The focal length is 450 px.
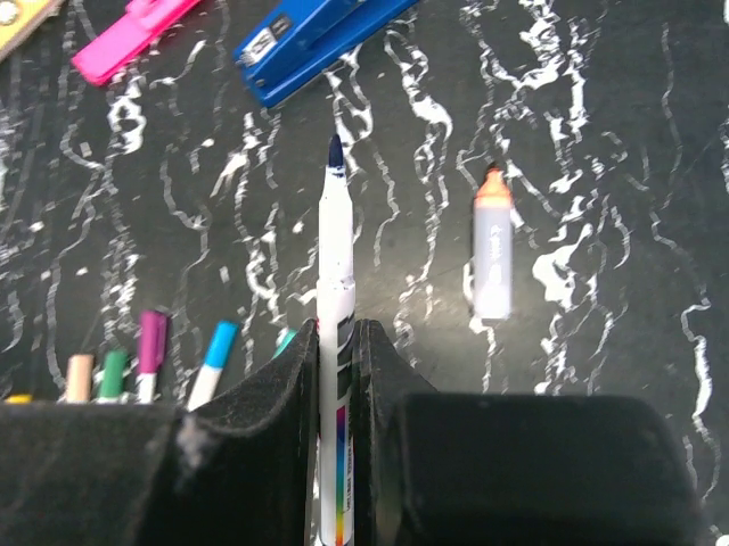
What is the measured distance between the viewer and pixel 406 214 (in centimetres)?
30.2

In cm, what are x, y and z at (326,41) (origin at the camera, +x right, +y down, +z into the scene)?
(-2.7, -16.2, 30.7)

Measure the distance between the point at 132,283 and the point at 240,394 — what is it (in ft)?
0.86

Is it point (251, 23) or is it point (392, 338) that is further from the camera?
point (251, 23)

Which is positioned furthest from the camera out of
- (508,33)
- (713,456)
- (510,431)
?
(508,33)

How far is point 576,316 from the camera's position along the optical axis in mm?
289

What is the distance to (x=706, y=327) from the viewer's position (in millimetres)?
283

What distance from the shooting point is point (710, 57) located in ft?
0.99

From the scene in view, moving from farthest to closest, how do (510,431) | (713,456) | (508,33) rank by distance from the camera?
(508,33) > (713,456) > (510,431)

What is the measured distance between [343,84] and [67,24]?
21.5 centimetres

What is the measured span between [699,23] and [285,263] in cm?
32.9

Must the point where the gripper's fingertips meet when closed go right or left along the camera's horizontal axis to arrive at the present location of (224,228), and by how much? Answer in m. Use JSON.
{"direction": "left", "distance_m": 0.088}

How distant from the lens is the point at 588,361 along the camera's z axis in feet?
0.94

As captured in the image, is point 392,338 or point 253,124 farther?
point 253,124

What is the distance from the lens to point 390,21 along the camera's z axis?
31.8 cm

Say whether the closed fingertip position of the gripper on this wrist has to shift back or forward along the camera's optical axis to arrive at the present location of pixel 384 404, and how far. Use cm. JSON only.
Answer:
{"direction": "back", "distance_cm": 7.3}

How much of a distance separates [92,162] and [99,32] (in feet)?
0.33

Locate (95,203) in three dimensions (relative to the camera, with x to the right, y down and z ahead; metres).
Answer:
(-0.192, -0.053, 0.315)

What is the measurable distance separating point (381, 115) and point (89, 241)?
0.22 meters

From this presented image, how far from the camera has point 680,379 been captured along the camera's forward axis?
0.921ft

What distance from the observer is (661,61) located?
0.999ft

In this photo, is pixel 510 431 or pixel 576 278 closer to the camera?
pixel 510 431

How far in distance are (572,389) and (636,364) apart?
0.144 ft

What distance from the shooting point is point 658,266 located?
28.9 centimetres

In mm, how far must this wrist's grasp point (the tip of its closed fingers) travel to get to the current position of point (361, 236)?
159

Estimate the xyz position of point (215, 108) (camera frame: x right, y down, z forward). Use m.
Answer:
(-0.107, -0.121, 0.318)

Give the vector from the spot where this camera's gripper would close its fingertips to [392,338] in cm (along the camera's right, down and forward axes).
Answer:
(2.6, 2.3, 14.4)
